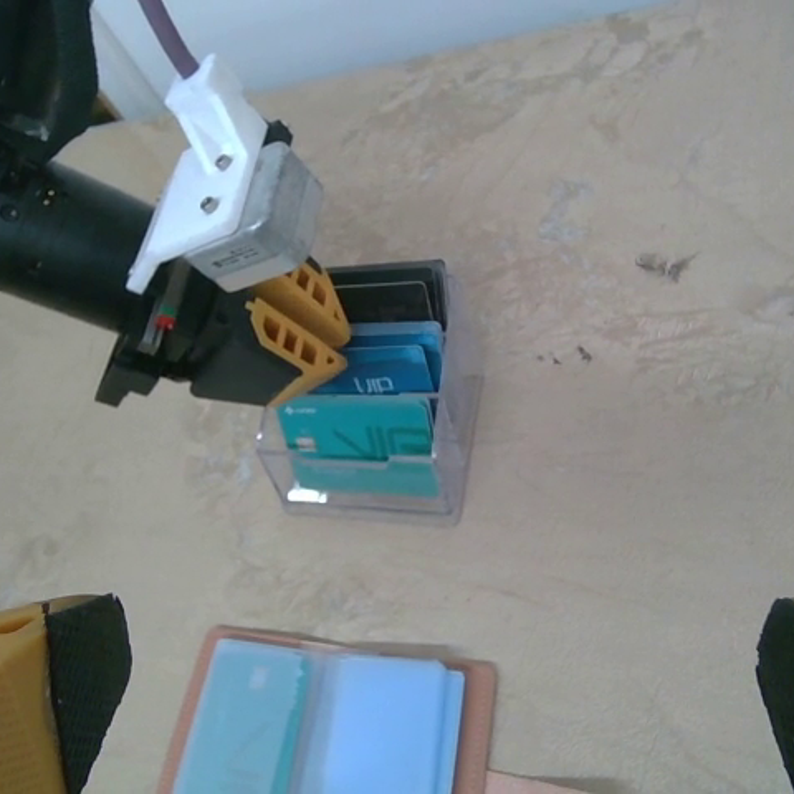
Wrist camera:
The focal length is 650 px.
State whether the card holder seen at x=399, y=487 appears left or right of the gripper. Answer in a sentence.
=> Relative to my fingers, the card holder seen at x=399, y=487 is on my left.
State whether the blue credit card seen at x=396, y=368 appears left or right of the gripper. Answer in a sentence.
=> Relative to my fingers, the blue credit card seen at x=396, y=368 is on my left.
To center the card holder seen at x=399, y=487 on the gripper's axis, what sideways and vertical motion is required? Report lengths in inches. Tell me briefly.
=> Move 0.9 in left and 5.1 in down.
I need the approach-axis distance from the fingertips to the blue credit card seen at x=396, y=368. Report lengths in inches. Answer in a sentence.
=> The forward distance from the fingertips along the tool axis to the blue credit card seen at x=396, y=368 is 9.5 in.
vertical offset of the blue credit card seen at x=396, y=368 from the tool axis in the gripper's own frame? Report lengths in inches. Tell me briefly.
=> Move the gripper 2.7 in down.
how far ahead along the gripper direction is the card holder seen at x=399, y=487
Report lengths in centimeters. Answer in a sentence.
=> In the pointing direction, the distance still to close between the jaws and the card holder seen at x=399, y=487 is 22.0 cm.
